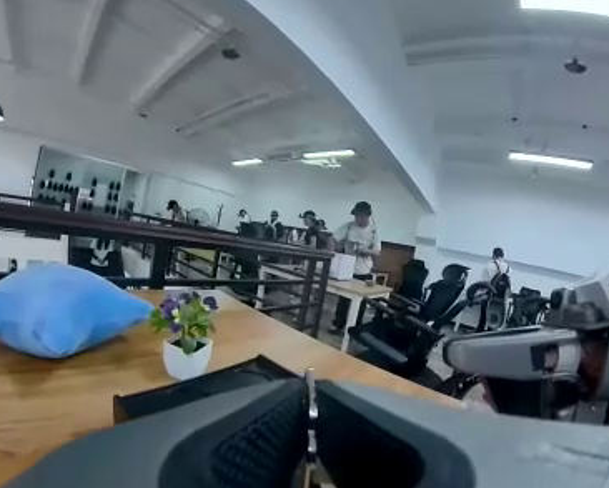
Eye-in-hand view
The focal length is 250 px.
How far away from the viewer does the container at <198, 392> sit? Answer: roughly 28 centimeters
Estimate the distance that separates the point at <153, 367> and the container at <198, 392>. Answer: roughly 19 centimeters
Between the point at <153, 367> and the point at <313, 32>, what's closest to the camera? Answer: the point at <153, 367>
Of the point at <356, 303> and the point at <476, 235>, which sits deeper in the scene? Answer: the point at <476, 235>
